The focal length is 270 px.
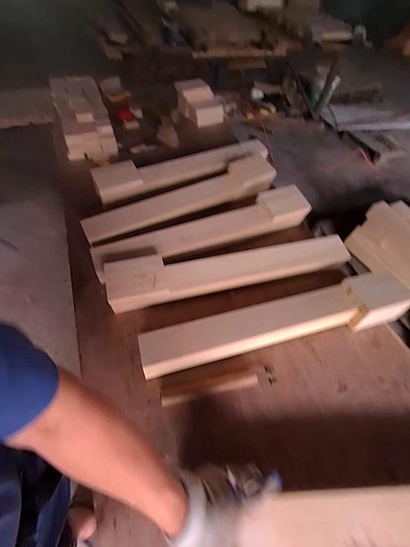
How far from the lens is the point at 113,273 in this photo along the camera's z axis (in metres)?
0.696

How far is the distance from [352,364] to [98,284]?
0.761 meters

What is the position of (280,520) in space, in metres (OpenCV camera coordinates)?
(0.123, 0.406, 0.464)

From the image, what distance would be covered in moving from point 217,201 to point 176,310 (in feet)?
1.489

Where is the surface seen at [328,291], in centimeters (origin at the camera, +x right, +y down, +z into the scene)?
(34.2, 4.8, 75.4)

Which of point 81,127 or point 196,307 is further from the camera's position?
point 81,127

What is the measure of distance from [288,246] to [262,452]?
0.550 metres

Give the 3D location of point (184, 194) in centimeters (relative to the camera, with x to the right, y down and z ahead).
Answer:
(-7.7, -28.6, 94.1)

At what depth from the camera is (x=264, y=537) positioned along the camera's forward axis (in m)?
0.438

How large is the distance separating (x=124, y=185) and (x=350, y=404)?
0.931 meters

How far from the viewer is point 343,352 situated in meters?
0.752

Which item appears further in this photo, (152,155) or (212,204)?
(152,155)

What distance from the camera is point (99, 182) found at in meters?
0.919

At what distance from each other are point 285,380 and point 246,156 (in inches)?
32.59

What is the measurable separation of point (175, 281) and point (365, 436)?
0.565m

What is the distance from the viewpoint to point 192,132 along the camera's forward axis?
130.3 cm

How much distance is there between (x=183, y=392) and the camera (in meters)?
0.626

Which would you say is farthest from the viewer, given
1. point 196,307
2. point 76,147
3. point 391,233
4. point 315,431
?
point 391,233

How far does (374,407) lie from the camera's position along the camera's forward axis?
673 mm

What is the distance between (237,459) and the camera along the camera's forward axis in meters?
0.596

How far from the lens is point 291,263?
821mm

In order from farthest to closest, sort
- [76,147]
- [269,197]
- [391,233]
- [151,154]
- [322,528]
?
[391,233], [151,154], [76,147], [269,197], [322,528]

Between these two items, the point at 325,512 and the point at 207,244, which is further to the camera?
the point at 207,244
